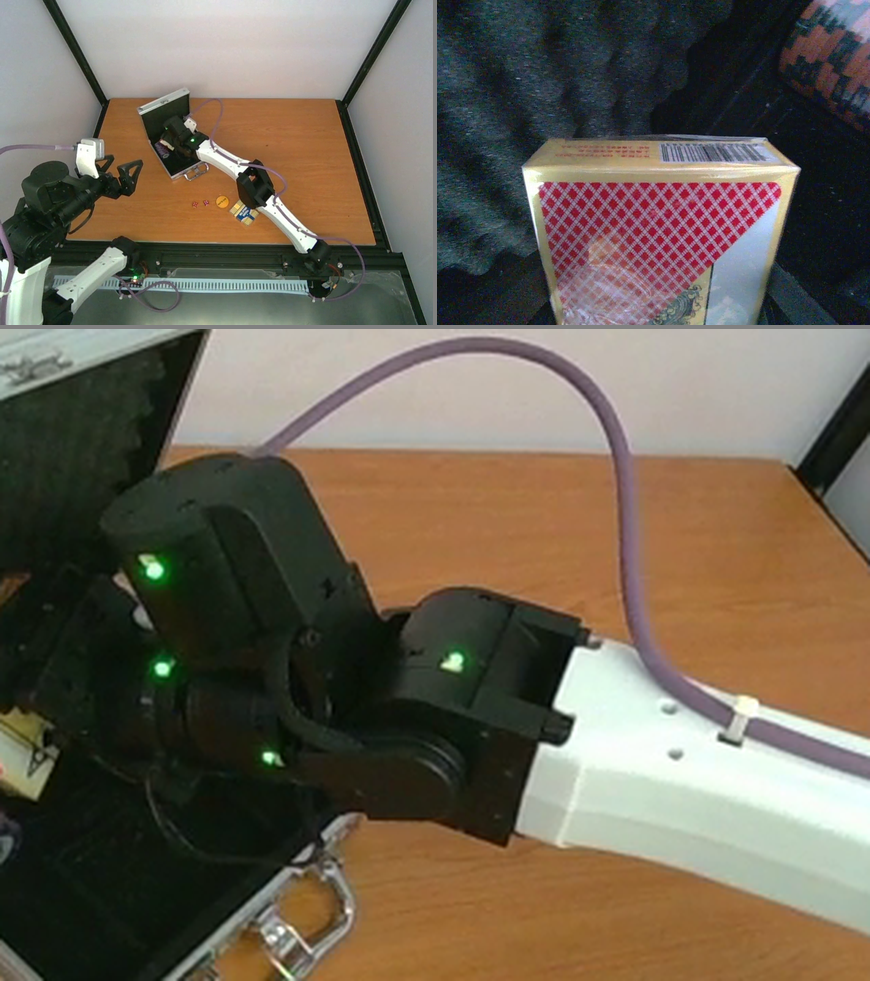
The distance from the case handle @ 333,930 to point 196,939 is 3in.
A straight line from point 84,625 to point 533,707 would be 8in long.
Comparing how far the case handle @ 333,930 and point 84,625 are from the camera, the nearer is point 84,625.
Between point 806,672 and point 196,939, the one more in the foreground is point 196,939.
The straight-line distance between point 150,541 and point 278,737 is 3in.
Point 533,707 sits 14in from the camera.
